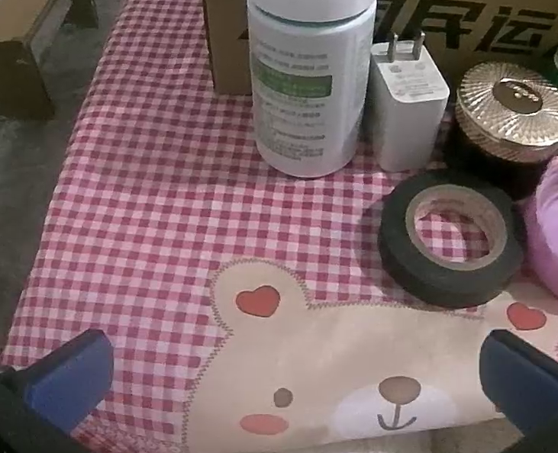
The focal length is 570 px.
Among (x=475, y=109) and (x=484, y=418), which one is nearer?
(x=484, y=418)

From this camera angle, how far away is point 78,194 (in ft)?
0.902

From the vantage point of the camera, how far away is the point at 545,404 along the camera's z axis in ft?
0.330

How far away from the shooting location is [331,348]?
0.222 metres

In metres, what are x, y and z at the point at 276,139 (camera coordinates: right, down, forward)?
(-0.001, -0.040, 0.264)

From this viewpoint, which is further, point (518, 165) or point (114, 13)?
point (114, 13)

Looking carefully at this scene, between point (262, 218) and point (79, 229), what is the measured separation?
0.088 m

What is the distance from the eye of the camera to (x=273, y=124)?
0.257 m

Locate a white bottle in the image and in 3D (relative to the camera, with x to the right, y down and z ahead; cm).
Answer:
(311, 64), at (1.3, -6.4, 22.1)

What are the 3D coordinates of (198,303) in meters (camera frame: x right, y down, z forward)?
(-0.034, 0.032, 0.238)

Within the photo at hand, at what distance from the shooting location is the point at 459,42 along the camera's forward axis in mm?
272

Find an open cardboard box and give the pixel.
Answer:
(483, 18)

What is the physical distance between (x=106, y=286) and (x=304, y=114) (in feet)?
0.378

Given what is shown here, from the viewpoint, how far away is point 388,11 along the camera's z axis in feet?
0.849

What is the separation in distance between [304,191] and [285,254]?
0.037 m

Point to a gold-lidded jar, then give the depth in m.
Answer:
(514, 125), 0.242 m

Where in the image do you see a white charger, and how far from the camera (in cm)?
(407, 110), 24.8 cm

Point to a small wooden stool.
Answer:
[29,26]

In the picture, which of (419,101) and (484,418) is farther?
(419,101)

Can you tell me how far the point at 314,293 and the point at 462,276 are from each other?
0.206 ft

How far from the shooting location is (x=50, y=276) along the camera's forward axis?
0.250 m

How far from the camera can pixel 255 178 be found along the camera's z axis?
28.0 centimetres
